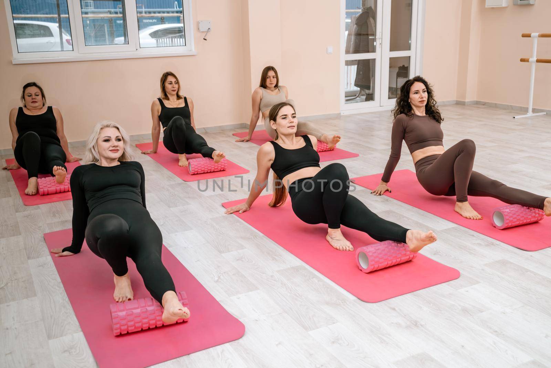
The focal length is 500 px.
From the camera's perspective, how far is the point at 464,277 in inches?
90.8

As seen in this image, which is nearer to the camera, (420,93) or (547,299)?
(547,299)

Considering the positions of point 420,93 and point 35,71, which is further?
point 35,71

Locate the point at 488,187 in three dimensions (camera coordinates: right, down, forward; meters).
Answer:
(1.27, 0.02, 2.95)

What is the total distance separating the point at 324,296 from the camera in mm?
2170

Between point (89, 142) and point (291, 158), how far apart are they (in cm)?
107

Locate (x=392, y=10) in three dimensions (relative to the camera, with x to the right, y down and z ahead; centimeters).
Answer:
(164, -243, 693)

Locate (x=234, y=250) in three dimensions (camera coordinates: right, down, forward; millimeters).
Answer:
(-222, 360, 2695)

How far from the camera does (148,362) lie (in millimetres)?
1738

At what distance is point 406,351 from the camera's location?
1762mm

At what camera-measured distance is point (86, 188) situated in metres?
2.27

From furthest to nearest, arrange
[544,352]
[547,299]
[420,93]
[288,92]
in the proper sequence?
1. [288,92]
2. [420,93]
3. [547,299]
4. [544,352]

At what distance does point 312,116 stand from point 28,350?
17.2 ft

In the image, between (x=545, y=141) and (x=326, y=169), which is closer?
(x=326, y=169)

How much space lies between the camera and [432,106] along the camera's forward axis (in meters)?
3.39

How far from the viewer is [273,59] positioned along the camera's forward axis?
6.00 m

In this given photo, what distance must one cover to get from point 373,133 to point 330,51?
1472 mm

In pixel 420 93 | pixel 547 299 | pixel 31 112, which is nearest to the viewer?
pixel 547 299

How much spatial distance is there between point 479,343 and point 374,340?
1.23ft

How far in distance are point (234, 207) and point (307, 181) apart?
73 cm

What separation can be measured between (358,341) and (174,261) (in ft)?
3.62

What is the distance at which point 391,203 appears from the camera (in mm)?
3383

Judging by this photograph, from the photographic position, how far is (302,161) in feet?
9.21
